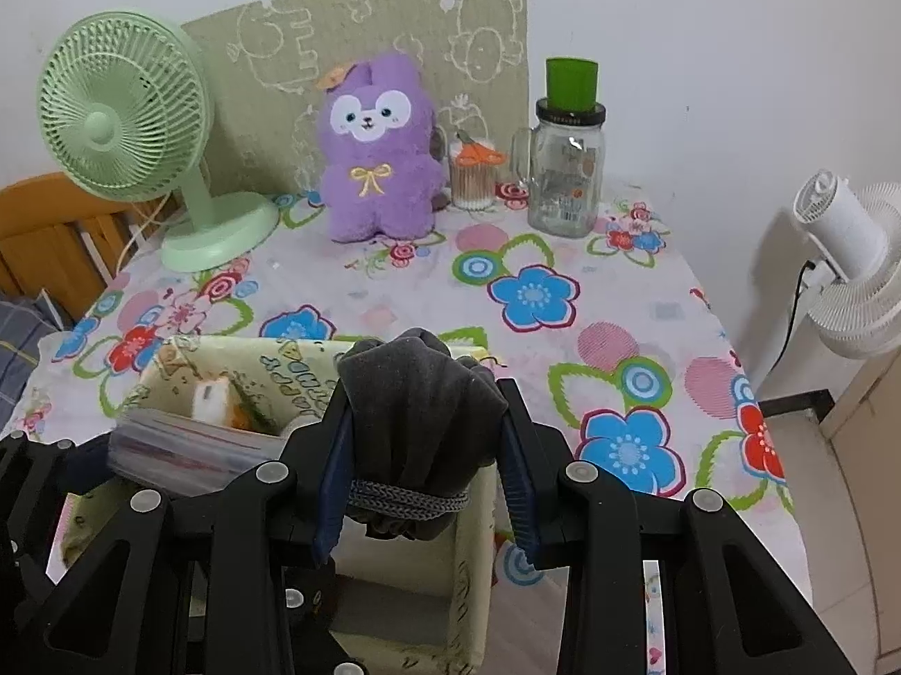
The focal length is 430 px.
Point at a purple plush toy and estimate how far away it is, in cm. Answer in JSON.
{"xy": [380, 182], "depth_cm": 43.8}
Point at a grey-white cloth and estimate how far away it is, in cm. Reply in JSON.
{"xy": [426, 410], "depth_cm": 10.4}
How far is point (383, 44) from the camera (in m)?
0.465
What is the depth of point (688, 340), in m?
0.315
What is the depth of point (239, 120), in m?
0.535
